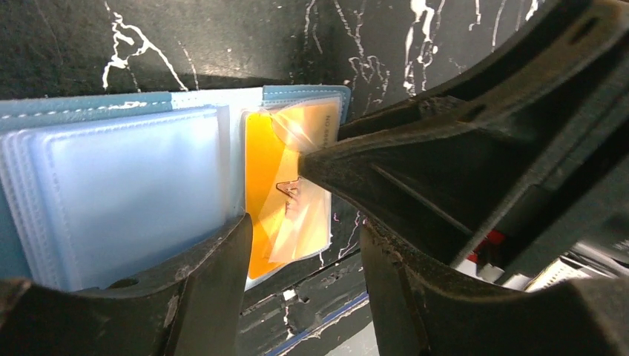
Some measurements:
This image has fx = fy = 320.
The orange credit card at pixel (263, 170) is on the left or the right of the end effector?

left

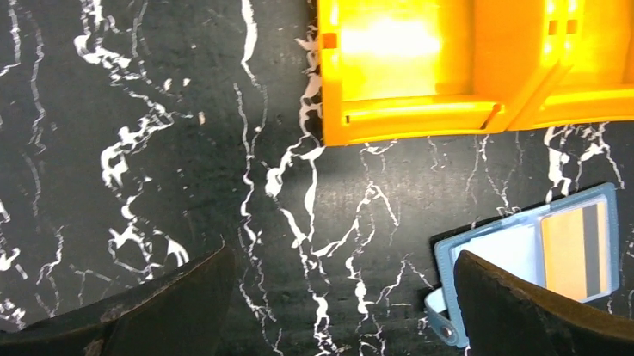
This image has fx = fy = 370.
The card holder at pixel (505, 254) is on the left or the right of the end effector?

right

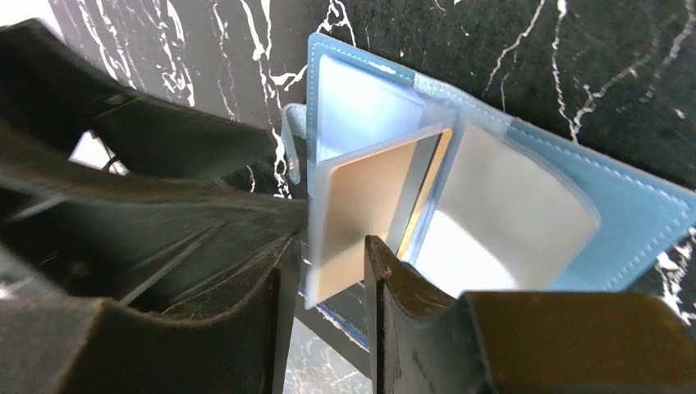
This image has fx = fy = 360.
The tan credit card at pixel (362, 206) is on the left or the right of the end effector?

right

